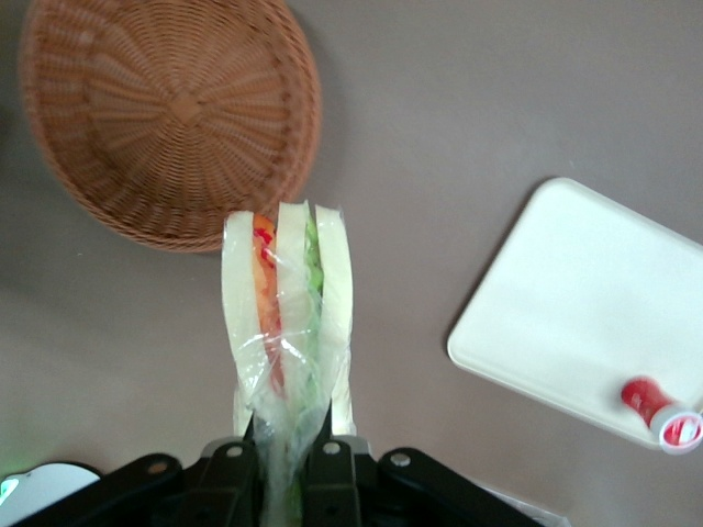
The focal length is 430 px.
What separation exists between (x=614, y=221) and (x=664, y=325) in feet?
0.55

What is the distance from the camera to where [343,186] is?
498 mm

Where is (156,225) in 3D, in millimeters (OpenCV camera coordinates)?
(-221, -49, 472)

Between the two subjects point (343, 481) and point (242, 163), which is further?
point (242, 163)

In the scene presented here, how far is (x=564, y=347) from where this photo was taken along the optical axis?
1.857ft

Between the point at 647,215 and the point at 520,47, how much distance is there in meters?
0.25

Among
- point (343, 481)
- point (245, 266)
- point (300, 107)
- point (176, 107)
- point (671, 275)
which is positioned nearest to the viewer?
point (343, 481)

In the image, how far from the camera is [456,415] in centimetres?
60.3

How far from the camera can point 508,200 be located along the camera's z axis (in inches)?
19.86

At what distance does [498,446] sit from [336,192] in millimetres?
435

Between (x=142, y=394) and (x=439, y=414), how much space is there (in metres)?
0.42

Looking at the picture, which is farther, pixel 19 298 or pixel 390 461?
pixel 19 298

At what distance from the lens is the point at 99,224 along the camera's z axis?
1.685ft

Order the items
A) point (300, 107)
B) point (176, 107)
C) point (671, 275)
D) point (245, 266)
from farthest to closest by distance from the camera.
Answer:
point (671, 275) → point (176, 107) → point (300, 107) → point (245, 266)

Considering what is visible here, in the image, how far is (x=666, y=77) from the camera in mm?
461

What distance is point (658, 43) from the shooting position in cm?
45.0

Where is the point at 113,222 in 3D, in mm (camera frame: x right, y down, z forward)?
(-260, -51, 456)

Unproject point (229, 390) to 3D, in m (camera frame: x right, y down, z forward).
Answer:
(-0.175, 0.168, 0.591)

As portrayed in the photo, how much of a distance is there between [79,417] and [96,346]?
0.12 metres

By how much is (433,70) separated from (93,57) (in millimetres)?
357

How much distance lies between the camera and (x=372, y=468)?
0.372ft

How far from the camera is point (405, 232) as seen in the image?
20.34 inches
